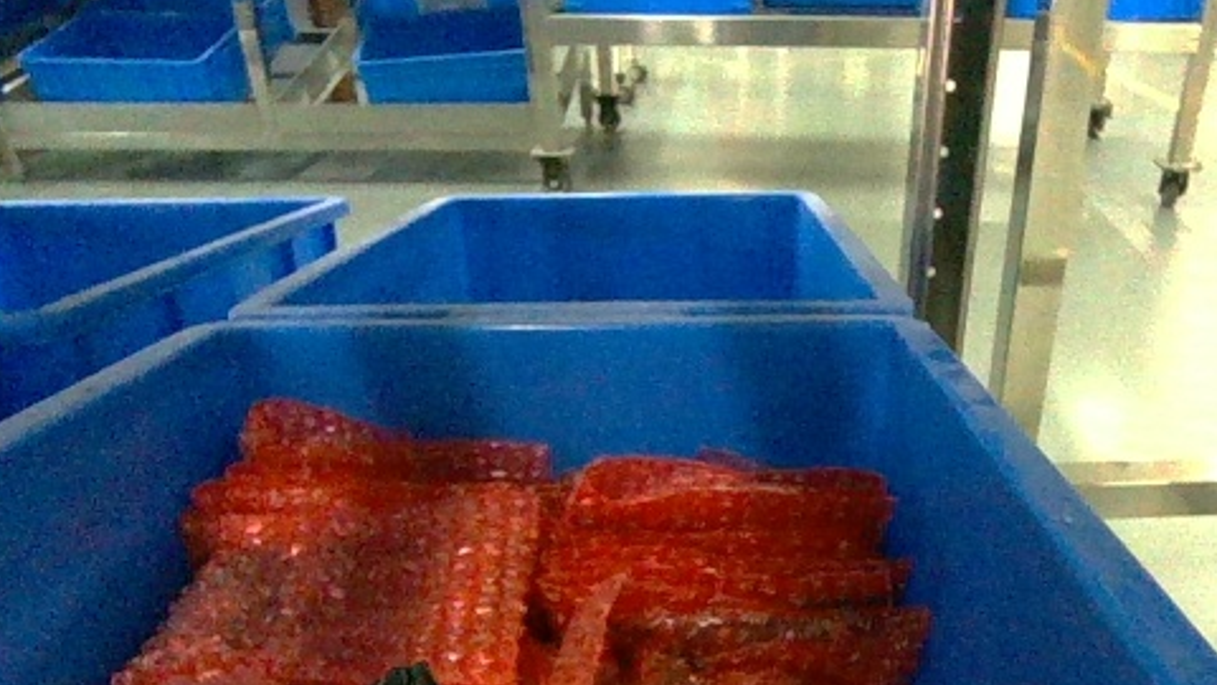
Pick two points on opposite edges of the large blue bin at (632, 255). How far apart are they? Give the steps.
Real size ≈ 34.8 cm
Endpoints: (322, 259), (870, 252)
Apparent size = sqrt((870 - 322)^2 + (259 - 252)^2) = 548 px
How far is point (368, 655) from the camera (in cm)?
34.2
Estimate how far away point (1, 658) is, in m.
0.31
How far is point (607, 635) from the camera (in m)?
0.35
